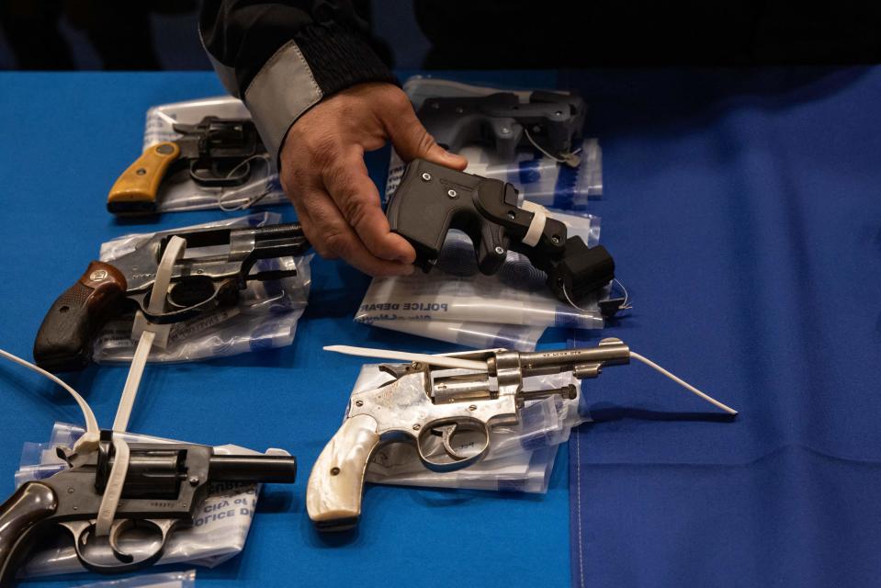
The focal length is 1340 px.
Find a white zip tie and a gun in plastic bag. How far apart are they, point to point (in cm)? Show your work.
White zip tie: at (482, 364), depth ≈ 77.5 cm
Gun in plastic bag: at (438, 418), depth ≈ 76.3 cm
Gap across the image ≈ 4.0 cm
Depth gap = 77.5 - 76.3 = 1.2 cm
Total distance = sqrt(gap across the image^2 + depth gap^2) = sqrt(4.0^2 + 1.2^2) = 4.2 cm
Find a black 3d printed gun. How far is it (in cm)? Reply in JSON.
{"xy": [491, 229], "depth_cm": 82.8}
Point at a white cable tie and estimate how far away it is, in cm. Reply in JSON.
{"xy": [148, 331], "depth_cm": 83.1}
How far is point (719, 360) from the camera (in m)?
0.81
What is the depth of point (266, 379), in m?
0.83
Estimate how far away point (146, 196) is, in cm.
92.0
